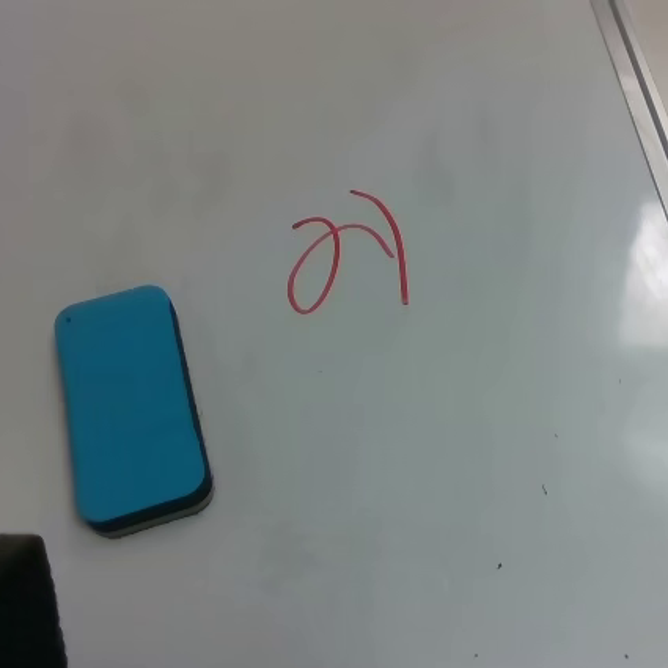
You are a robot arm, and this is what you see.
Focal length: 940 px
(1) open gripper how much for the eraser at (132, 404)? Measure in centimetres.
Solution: Around 5.2cm
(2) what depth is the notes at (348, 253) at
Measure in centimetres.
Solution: Around 45.8cm
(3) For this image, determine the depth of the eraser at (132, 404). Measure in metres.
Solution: Around 0.398m
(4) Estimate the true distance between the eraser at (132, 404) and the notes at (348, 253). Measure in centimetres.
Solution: Around 12.6cm
